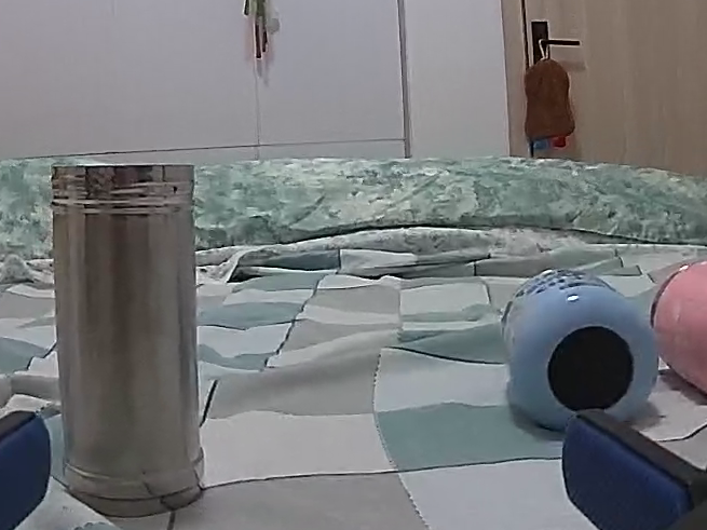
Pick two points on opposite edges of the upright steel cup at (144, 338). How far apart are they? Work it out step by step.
Actual span ≈ 6.1 cm
Edge pixels: (56, 341), (197, 337)
Span in the image = √((197 - 56)² + (341 - 337)²) = 141 px
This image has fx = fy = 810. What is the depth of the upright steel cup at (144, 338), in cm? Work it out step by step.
Distance = focal length · actual span / span in the image = 810 · 6.1 / 141 = 35.0 cm
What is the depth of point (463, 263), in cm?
106.7
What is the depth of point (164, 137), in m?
2.381
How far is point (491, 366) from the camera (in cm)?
55.5
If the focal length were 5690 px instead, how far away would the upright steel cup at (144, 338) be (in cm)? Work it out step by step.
Distance = focal length · actual span / span in the image = 5690 · 6.1 / 141 = 246.2 cm
